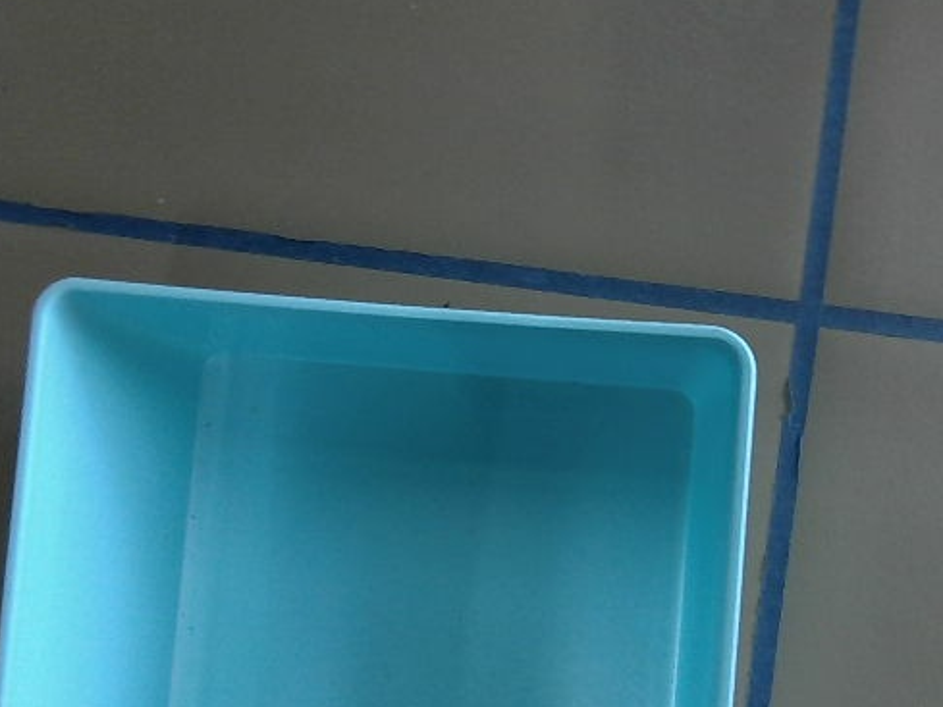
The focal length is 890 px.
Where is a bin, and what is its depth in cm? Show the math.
Location: (727, 551)
Edge pixels: (6, 587), (737, 642)
Size in the image = sqrt((737 - 6)**2 + (642 - 587)**2) = 733 px
Physical size ~ 24.9 cm
Distance from the camera = focal length * physical size / size in the image = 890 * 24.9 / 733 = 30.2 cm
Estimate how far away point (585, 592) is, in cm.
39.1
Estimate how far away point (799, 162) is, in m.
0.397
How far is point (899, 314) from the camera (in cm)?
39.1
